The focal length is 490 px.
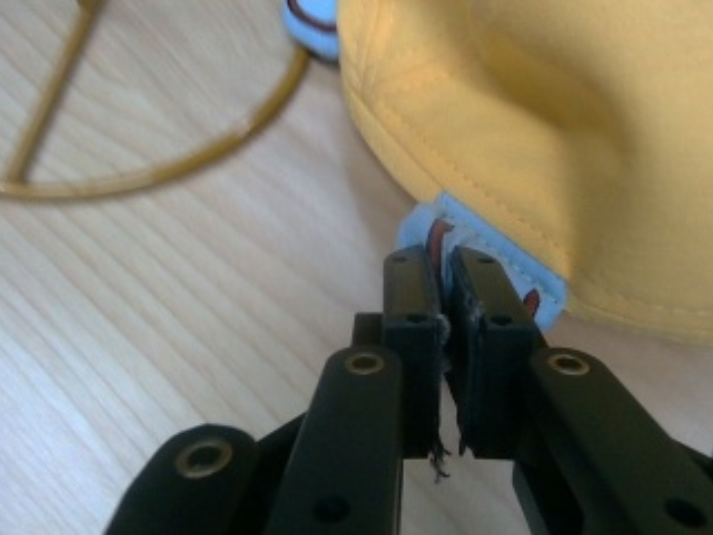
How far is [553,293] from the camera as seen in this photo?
108 millimetres

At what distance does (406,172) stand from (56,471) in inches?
4.84

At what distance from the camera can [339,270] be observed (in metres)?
0.154

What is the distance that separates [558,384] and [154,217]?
0.133 m

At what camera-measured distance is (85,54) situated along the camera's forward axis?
179 millimetres

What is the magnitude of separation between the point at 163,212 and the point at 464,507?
125 mm

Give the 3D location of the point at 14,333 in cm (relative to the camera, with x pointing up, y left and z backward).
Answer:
(-1.8, 9.5, -14.1)

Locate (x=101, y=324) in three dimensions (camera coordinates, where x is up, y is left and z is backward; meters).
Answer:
(-0.016, 0.072, -0.143)

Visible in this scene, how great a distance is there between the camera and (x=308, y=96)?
0.588 ft

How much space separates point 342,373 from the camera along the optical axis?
0.070 metres

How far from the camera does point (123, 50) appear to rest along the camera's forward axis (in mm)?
181

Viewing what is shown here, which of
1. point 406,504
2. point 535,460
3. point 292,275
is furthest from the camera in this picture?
point 292,275

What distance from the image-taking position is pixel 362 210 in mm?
163

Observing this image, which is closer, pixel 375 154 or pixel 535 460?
pixel 535 460

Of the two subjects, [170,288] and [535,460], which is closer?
[535,460]

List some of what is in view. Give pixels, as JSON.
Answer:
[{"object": "gold wire stand", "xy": [121, 183]}, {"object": "yellow cap", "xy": [633, 146]}, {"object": "light blue tag", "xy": [513, 266]}]

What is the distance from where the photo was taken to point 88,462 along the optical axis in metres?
0.129

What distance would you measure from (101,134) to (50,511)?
11.3 cm
